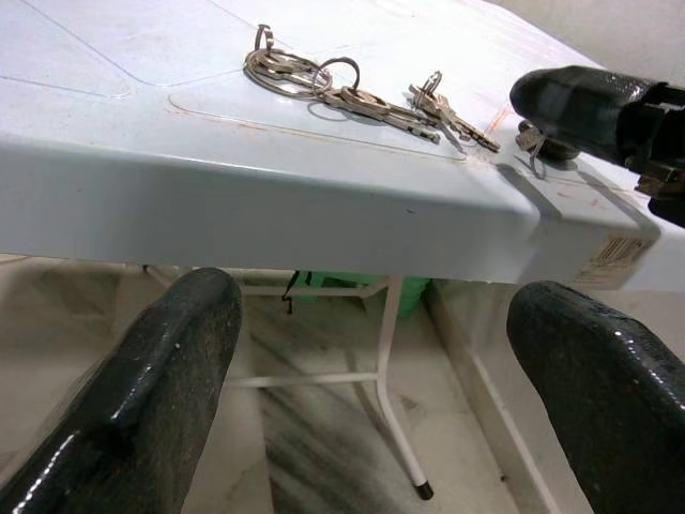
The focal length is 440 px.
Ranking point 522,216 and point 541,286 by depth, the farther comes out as point 522,216.
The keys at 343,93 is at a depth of 7.9 inches.
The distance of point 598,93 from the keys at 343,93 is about 4.2 inches.
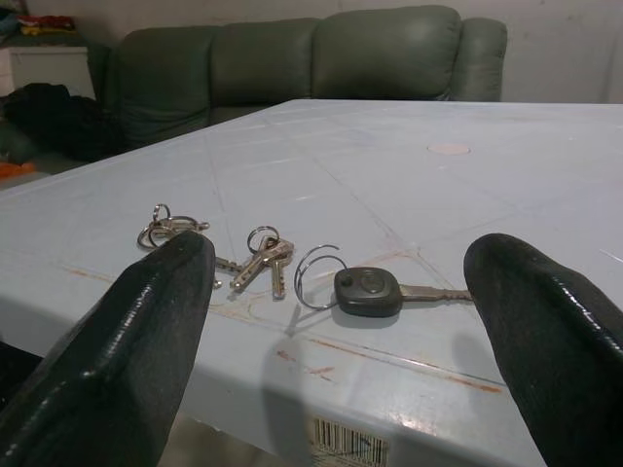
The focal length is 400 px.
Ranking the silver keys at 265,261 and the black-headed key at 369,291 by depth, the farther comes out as the silver keys.
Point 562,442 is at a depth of 2.7 inches.
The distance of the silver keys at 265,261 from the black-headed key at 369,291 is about 2.7 inches.
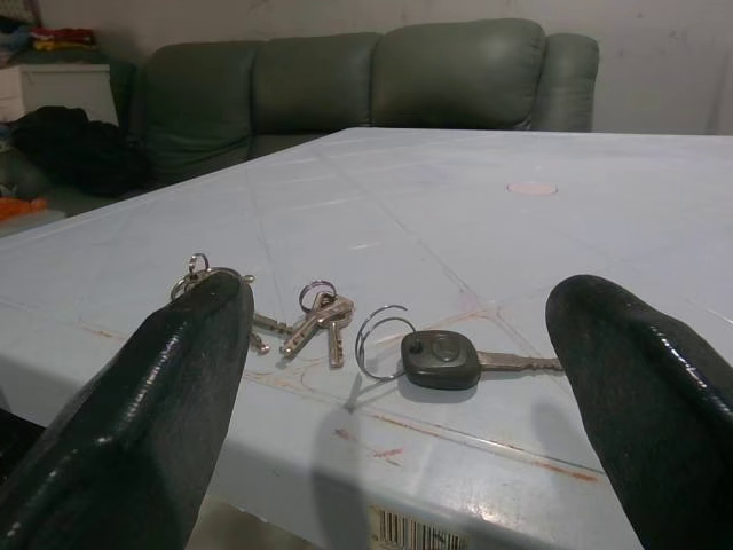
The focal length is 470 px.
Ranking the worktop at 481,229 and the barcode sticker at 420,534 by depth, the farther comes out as the worktop.
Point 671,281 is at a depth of 10.6 inches.
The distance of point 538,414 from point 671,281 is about 6.1 inches.
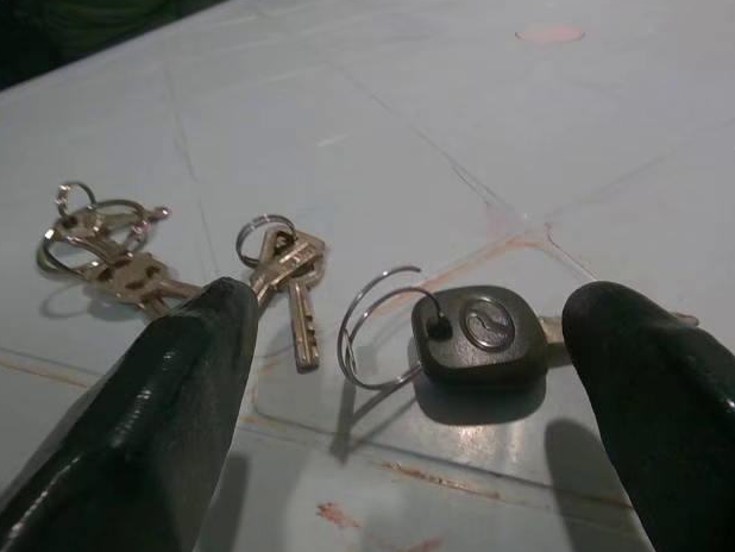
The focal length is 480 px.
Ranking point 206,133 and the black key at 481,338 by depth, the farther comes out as point 206,133.
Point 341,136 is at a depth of 9.1 inches.
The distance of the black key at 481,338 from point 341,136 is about 5.9 inches.
